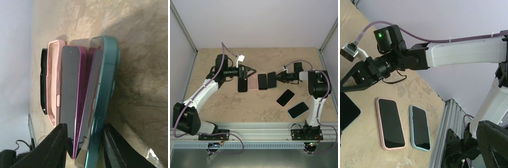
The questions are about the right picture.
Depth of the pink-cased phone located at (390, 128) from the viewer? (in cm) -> 42.2 centimetres.
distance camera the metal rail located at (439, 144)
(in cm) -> 53.6 centimetres.
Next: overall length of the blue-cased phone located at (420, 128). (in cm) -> 15.0 centimetres.
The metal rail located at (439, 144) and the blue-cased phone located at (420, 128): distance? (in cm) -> 10.7 centimetres.
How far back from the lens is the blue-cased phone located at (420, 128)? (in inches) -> 19.8 inches.
